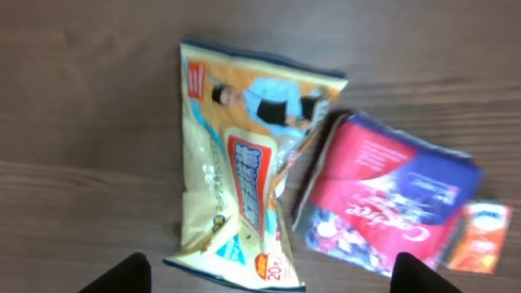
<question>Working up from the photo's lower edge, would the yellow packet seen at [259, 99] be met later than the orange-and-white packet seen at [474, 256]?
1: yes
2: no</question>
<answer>1</answer>
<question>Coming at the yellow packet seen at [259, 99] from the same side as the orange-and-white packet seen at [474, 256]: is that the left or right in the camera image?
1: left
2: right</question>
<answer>2</answer>
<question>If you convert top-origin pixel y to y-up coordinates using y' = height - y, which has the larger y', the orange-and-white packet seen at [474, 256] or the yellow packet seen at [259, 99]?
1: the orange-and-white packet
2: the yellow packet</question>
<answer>2</answer>
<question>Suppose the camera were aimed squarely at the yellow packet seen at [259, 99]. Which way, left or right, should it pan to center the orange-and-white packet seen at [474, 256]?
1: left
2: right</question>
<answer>2</answer>
